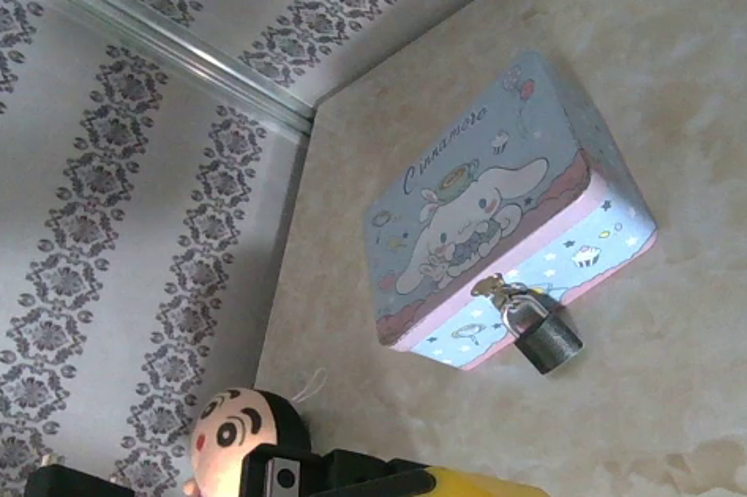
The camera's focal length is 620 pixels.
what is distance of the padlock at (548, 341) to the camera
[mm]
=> Around 374 mm.
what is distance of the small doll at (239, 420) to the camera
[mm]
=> Around 525 mm.
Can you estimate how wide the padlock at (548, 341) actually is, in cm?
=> Around 3.0 cm.
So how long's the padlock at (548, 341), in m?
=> Around 0.049 m.
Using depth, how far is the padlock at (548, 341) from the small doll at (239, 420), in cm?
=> Around 28.3 cm.
